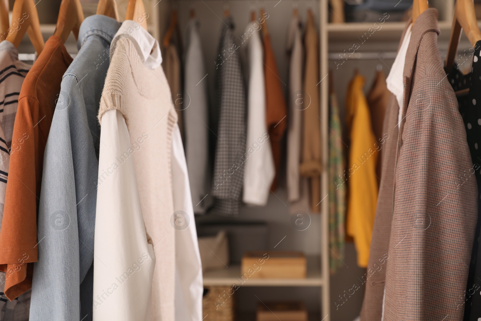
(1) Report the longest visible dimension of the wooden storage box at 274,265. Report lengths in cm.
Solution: Around 25.1 cm.
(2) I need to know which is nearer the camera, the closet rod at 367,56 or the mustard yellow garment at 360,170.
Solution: The mustard yellow garment.
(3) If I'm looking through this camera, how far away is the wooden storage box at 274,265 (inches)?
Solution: Around 70.2 in.
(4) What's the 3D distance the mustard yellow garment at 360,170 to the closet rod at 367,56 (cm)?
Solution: Around 57.8 cm.
